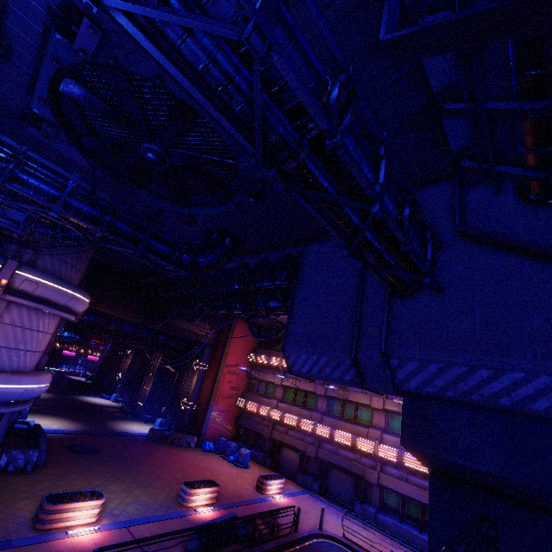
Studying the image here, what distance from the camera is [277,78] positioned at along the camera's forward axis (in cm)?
304

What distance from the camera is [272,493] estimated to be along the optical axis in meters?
18.9

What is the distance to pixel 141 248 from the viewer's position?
9.53 meters

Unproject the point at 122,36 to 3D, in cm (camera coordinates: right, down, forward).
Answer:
(-251, -390, 449)

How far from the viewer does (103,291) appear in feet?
74.0

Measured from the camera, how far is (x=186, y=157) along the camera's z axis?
7.08 metres

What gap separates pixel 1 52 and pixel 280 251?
9.92m

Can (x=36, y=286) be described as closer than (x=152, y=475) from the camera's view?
Yes

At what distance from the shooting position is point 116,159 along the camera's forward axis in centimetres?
838

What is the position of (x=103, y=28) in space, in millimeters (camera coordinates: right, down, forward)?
(-2778, -3983, 4434)

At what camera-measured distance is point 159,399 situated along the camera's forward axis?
1272 inches

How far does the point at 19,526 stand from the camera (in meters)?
10.3

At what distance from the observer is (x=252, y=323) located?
1246 inches

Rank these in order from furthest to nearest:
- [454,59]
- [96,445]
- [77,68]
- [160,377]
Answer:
[160,377]
[96,445]
[77,68]
[454,59]

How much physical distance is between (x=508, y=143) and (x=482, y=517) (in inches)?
287

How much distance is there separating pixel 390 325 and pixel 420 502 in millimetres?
17598

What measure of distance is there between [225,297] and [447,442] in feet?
45.4

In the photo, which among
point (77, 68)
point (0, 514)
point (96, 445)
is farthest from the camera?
point (96, 445)

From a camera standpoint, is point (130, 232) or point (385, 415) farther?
point (385, 415)

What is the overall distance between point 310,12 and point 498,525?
852cm

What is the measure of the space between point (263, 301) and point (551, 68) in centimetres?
1303

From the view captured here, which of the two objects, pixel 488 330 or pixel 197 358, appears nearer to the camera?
pixel 488 330

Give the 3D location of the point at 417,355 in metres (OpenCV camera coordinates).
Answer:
(3.04, 1.71, 5.91)
